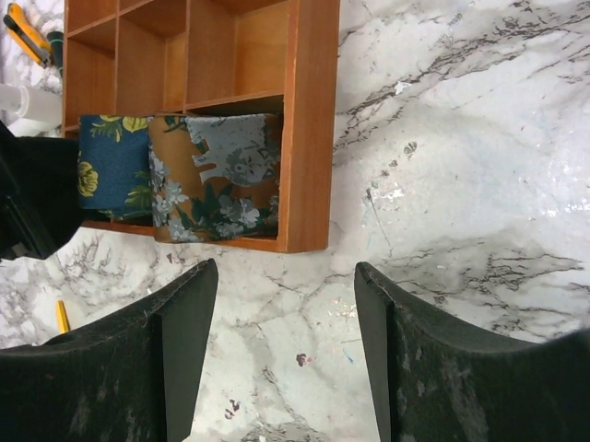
**Question:** Someone directly in front of the camera, looking back at it, wants to face the yellow marker seen at (60, 308). Should they turn right or left? Return JSON.
**Answer:** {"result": "right"}

**Question:** Would turning the camera right swing it toward or away from the yellow marker seen at (60, 308)? Return JSON.
**Answer:** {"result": "away from"}

